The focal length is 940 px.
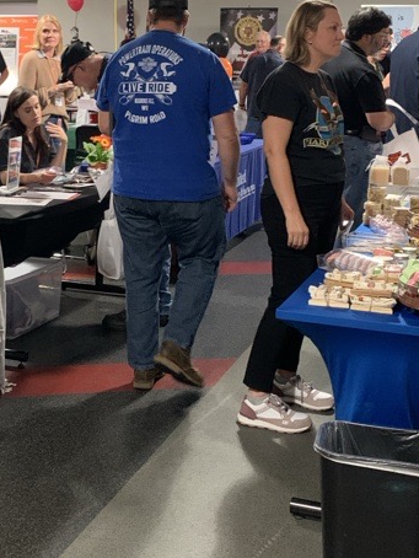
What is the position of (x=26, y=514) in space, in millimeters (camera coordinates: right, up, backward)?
(-574, -731, -2963)

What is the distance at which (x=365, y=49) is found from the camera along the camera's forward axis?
4473 mm

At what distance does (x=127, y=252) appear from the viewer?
3894 millimetres

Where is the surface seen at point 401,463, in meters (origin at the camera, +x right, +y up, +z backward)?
(0.48, -0.46, -2.46)

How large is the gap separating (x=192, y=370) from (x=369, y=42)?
1.79 m

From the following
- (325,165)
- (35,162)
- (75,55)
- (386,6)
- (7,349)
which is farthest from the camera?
(386,6)

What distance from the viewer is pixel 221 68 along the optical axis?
3.64 meters

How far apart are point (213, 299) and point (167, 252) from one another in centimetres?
144

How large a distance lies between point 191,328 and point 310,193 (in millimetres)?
868

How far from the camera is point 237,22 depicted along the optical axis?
1252cm

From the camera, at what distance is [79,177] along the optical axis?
510 centimetres

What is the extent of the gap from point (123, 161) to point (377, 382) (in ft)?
5.04

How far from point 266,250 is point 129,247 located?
3094 millimetres

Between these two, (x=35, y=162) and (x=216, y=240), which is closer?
(x=216, y=240)

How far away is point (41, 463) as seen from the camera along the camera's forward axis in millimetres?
3314

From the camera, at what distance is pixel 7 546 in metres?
2.78

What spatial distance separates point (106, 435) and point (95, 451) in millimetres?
141

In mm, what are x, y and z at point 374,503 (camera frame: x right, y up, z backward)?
(421, -575, -2530)

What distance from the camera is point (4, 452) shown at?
134 inches

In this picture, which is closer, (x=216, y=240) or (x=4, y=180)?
(x=216, y=240)

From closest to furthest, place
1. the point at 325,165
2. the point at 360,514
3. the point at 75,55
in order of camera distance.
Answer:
the point at 360,514 < the point at 325,165 < the point at 75,55

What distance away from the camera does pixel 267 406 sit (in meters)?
3.64

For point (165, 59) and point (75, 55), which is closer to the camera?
point (165, 59)
